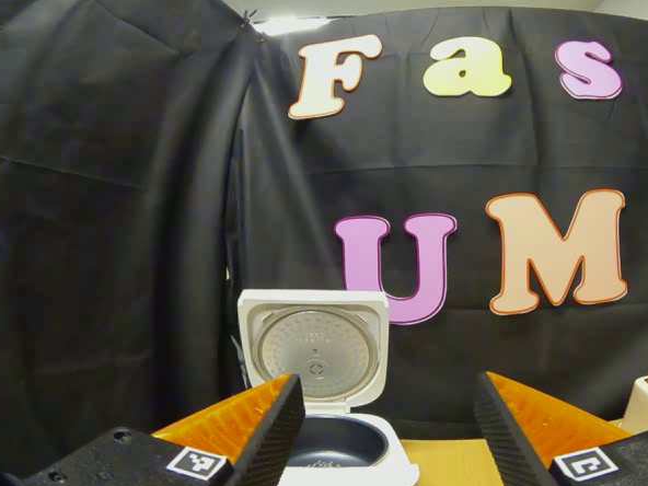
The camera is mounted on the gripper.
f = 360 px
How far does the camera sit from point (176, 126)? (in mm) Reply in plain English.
That's 747 mm.
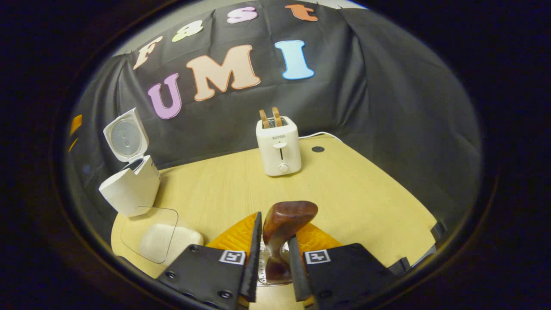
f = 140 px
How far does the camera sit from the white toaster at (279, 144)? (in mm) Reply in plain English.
That's 393 mm.
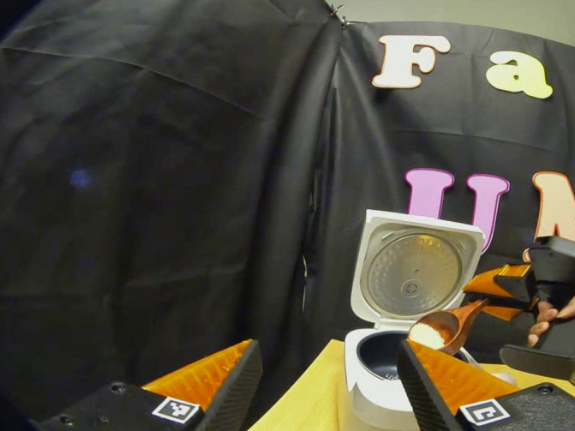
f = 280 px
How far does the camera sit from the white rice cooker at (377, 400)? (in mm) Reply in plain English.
That's 253 mm.
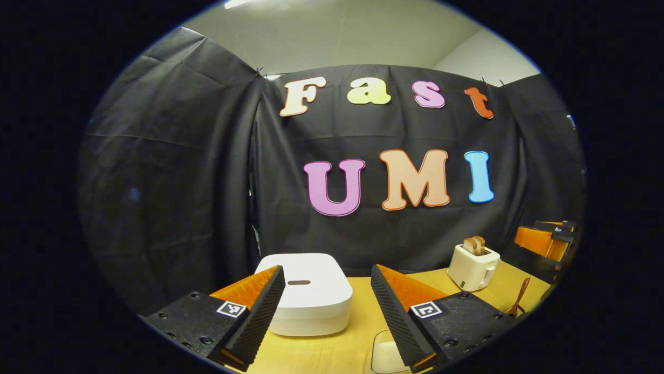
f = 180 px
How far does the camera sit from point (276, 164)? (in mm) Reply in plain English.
That's 852 mm.
